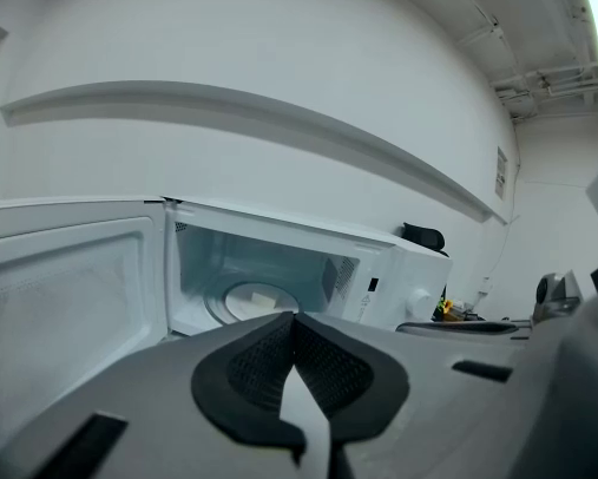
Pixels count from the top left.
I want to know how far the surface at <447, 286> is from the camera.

155.6cm

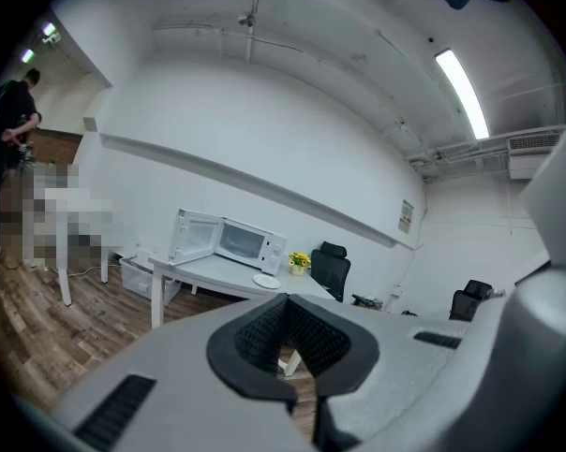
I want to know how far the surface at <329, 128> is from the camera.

161.4cm

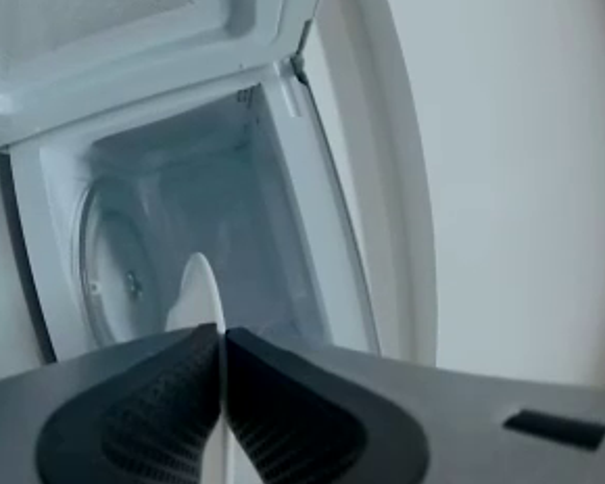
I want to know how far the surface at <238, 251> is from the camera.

47.6cm

